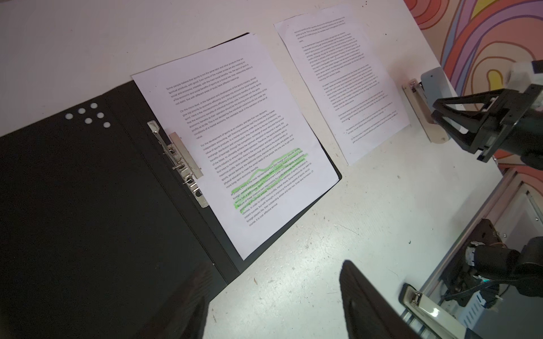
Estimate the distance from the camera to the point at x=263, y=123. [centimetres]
32.8 cm
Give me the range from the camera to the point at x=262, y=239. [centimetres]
29.0 cm
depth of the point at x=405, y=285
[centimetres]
35.6 cm
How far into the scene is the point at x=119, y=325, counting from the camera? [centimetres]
22.8 cm
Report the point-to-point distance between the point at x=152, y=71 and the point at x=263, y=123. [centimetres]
18.3 cm
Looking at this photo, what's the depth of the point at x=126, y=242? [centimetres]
24.3 cm
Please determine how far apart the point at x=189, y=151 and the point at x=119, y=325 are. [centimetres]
21.6 cm
